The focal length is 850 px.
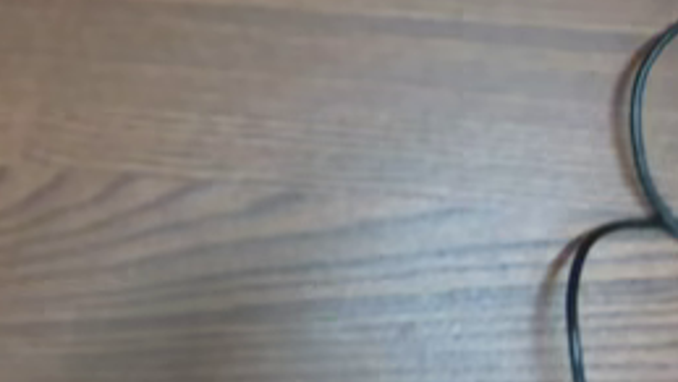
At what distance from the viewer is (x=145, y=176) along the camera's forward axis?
415 millimetres

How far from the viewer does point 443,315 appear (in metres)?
0.406

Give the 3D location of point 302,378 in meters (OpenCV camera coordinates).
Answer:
(-0.018, 0.089, 0.399)

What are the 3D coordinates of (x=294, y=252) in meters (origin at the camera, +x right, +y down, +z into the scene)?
(-0.022, 0.030, 0.410)

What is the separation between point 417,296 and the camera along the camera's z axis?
0.407 meters

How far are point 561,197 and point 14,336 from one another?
0.894ft

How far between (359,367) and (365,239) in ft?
0.201

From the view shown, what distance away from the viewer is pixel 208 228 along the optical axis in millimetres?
411

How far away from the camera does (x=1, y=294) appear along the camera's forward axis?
40.3 cm

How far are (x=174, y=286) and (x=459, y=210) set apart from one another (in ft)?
0.467

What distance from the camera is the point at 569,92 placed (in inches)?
16.83

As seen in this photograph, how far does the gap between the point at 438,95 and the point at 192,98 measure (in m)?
0.121

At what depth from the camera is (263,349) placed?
401mm

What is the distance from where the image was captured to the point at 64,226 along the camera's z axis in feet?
1.345

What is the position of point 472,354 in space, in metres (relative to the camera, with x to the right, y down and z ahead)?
(0.063, 0.078, 0.403)

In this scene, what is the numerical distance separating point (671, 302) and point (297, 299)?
17.8 cm

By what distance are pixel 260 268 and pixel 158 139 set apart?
81 mm

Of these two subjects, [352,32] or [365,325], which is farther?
[352,32]

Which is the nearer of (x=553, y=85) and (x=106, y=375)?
(x=106, y=375)

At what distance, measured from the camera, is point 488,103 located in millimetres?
426
